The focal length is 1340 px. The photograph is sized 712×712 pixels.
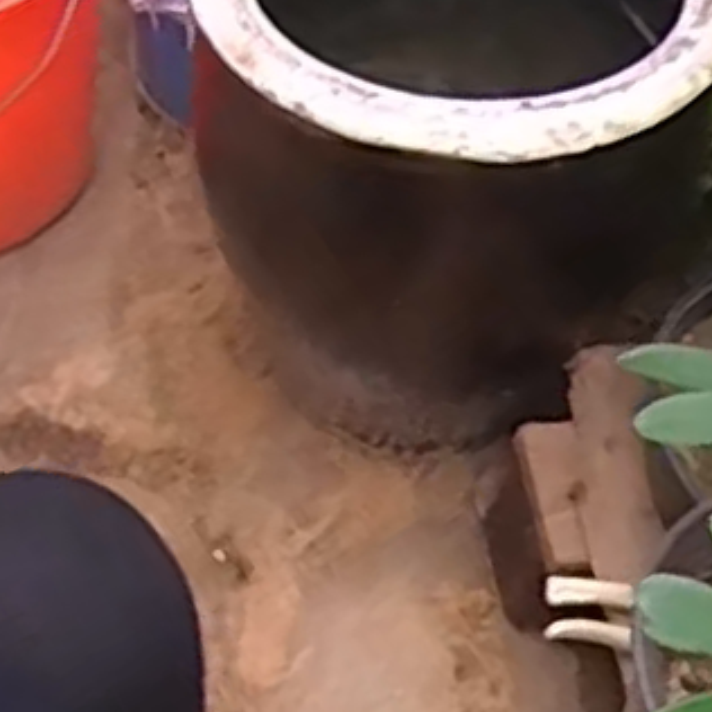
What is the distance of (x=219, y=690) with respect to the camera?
35.97 inches

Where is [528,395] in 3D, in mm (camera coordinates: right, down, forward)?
(125, 28, 992)

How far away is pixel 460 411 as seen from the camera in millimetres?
995

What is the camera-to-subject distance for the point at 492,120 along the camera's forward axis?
703mm

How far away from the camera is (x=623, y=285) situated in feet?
3.116

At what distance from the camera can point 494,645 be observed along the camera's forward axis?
0.952 meters

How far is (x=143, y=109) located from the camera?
1235 mm

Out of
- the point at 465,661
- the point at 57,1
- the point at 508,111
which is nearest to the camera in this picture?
the point at 508,111

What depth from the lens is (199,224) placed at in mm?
1186

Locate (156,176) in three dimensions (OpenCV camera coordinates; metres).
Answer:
(-0.179, -0.161, 1.191)

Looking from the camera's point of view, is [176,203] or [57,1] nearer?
[57,1]

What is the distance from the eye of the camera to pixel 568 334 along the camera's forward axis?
973mm

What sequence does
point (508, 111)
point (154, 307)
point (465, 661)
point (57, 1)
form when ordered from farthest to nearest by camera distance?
point (154, 307)
point (465, 661)
point (57, 1)
point (508, 111)

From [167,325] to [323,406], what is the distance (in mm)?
178

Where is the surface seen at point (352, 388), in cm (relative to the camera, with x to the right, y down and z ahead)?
(-0.3, 2.2, 94.6)

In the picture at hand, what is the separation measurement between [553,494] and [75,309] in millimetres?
436

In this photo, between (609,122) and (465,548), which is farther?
(465,548)

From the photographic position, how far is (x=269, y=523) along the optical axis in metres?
0.993

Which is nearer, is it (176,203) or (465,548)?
(465,548)

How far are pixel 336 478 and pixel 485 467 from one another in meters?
0.111

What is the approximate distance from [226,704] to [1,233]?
420 millimetres

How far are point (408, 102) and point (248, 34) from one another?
4.07 inches

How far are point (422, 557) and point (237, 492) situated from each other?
14.3cm
